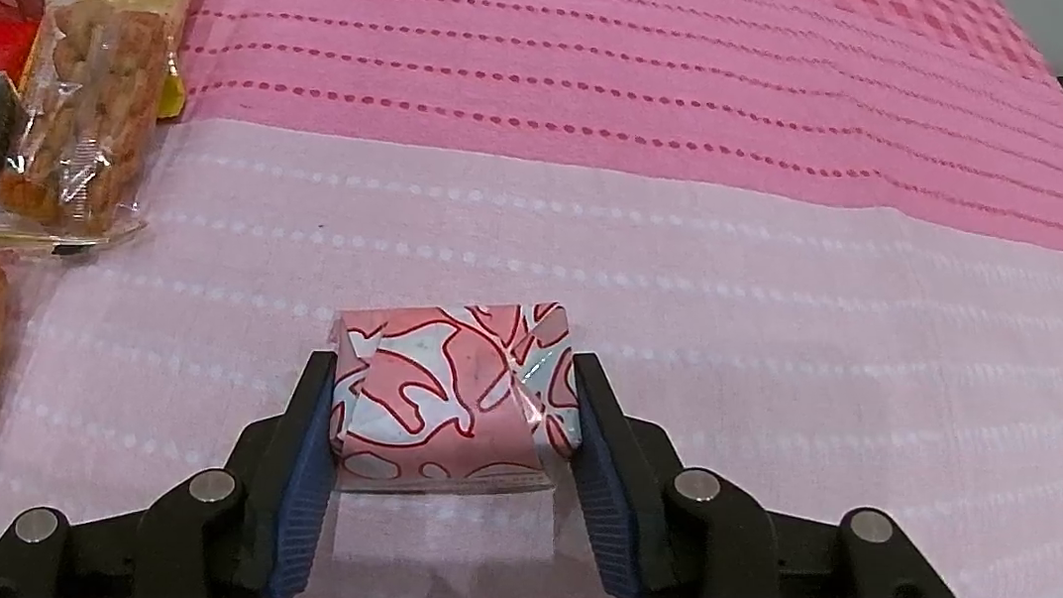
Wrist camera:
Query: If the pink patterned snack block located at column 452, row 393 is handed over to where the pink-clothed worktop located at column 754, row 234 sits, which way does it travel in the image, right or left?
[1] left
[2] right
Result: [2]
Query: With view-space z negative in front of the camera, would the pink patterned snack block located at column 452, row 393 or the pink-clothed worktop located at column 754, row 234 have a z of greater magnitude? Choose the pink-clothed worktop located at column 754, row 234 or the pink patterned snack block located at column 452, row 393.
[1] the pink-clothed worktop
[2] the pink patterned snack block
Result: [1]
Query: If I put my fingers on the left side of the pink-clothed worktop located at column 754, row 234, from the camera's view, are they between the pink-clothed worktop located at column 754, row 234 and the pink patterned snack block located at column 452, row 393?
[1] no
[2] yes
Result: [2]
